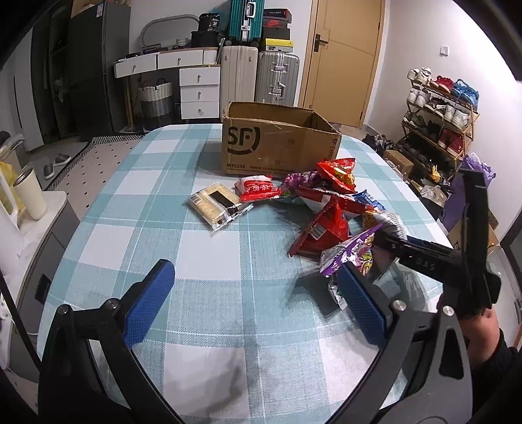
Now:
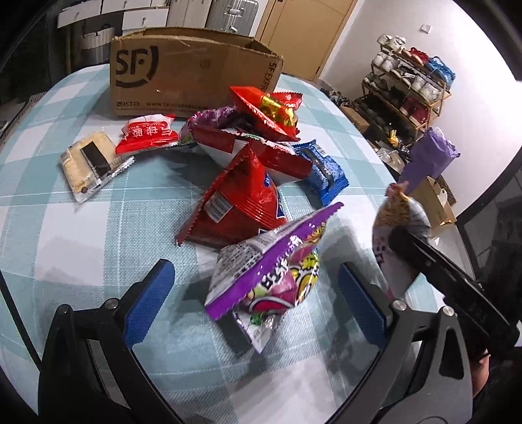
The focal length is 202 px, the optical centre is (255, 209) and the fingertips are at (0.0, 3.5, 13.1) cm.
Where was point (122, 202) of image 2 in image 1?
[248, 231]
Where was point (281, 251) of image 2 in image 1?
[351, 246]
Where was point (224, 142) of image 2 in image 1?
[316, 196]
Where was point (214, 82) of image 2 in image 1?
[297, 154]
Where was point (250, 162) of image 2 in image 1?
[335, 207]
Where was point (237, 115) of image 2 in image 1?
[320, 179]
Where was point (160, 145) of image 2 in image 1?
[269, 197]
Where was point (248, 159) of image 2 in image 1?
[334, 205]
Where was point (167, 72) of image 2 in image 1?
[266, 145]
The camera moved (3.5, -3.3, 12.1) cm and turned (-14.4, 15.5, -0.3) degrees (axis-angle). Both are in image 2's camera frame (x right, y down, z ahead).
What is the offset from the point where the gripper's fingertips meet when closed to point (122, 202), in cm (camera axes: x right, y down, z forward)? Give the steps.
Same point in image 1: (248, 231)
Lens distortion: too large to triangulate
Depth ≈ 15.8 cm
Right of the camera ≈ -12.3 cm
Down from the camera ≈ -0.7 cm
From the fingertips = (right, down, depth) - fingertips = (-12.3, -0.7, 15.8) - (0.0, 3.5, 13.1) = (-12.3, -4.2, 2.7) cm
Between the fingers? no
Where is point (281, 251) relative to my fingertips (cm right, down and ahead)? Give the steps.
Same point in image 1: (351, 246)
Lens distortion: too large to triangulate
Depth ≈ 11.5 cm
Right of the camera = (x - centre x) * depth / focal length = (281 - 255) * 11.5 / 202 = 1.5 cm
Down from the camera = (y - centre y) * depth / focal length = (251 - 209) * 11.5 / 202 = 2.4 cm
From the fingertips = (right, down, depth) - fingertips = (1.5, 2.4, 11.5) - (0.0, 3.5, 13.1) = (1.5, -1.1, -1.6) cm
Between the fingers? maybe
